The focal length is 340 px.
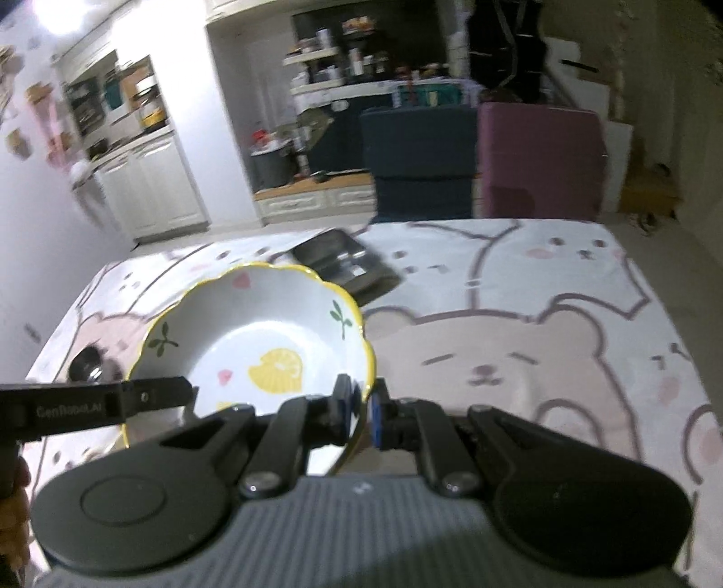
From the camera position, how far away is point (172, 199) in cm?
226.9

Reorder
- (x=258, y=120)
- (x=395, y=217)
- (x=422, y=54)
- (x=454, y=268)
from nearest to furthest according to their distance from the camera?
1. (x=454, y=268)
2. (x=395, y=217)
3. (x=422, y=54)
4. (x=258, y=120)

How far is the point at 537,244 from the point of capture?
51.1cm

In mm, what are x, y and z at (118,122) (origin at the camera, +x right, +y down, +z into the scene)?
(-2260, -1711, 2143)

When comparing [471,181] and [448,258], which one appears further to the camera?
[471,181]

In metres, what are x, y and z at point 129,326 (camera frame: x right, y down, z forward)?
(-0.434, 0.035, 0.519)

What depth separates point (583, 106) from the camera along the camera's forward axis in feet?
4.791

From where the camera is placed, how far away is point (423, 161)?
1089 mm

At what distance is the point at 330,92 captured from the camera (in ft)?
5.719

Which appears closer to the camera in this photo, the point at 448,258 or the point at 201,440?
the point at 201,440

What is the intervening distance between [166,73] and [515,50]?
83.38 inches

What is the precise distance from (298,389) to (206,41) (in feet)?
7.347

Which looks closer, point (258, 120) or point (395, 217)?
point (395, 217)

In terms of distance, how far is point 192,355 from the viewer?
19.9cm

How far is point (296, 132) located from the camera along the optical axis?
6.793 feet

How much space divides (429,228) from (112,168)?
2.823m

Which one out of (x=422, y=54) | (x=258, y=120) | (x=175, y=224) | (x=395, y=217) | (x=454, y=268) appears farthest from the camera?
(x=175, y=224)

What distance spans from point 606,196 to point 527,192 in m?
0.817

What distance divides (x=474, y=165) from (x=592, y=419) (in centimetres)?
100.0

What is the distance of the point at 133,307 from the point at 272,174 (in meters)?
1.800

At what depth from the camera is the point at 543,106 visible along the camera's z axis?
4.591 ft

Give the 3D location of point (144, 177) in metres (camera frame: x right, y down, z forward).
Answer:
(-1.725, -1.023, 2.117)

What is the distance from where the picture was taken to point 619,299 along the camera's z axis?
0.393m
